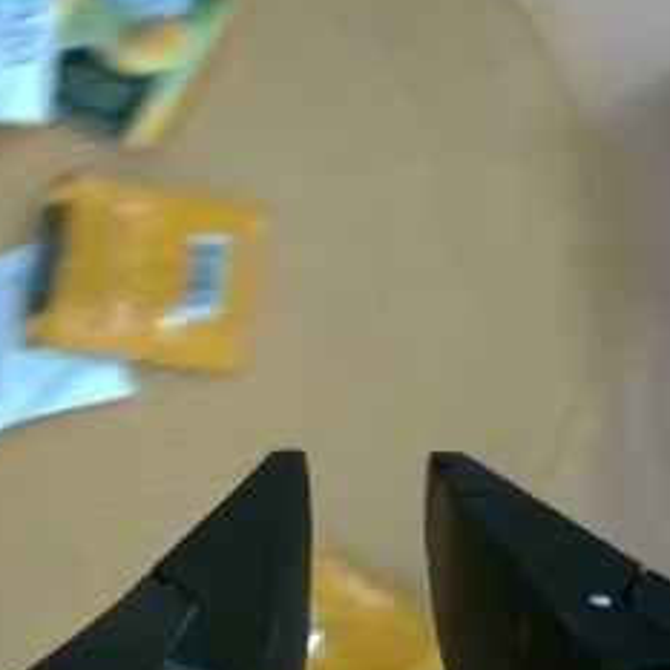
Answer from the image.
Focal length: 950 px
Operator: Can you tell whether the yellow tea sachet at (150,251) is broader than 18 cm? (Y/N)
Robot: N
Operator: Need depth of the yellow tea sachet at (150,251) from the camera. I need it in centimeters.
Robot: approximately 33.3 cm
